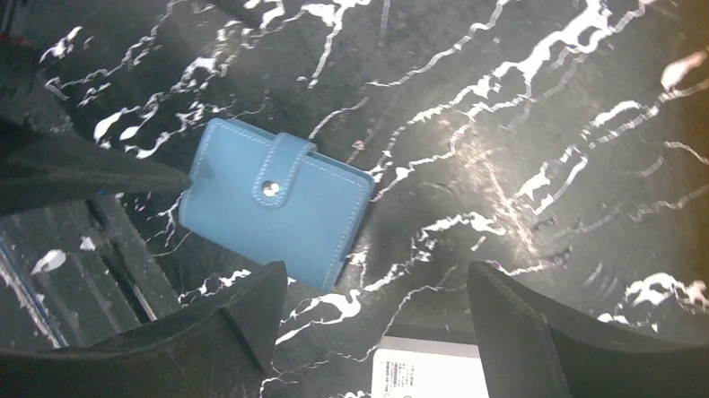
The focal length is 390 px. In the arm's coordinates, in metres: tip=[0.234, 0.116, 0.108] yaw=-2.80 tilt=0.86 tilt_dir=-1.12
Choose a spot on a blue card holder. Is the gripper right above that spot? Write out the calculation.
Blue card holder: at (275, 199)
Where the gripper would land: (396, 246)
Offset right in the picture ≈ -0.068 m
Offset up in the picture ≈ 0.030 m
Picture right, in the arm's axes = (cos(yaw), sin(yaw)) = (cos(-2.80), sin(-2.80)) = (-0.942, -0.335)
Picture up, in the arm's axes = (-sin(yaw), cos(yaw)) = (0.335, -0.942)
Move = offset right × picture right + offset up × picture up = -0.068 × (-0.942, -0.335) + 0.030 × (0.335, -0.942) = (0.074, -0.005) m
Target = tip + move = (0.234, 0.116) + (0.074, -0.005) = (0.308, 0.111) m
Length of the move = √(0.074² + (-0.005)²) = 0.074 m
Lined up (within 0.02 m)? 0.074 ≥ 0.02, so no
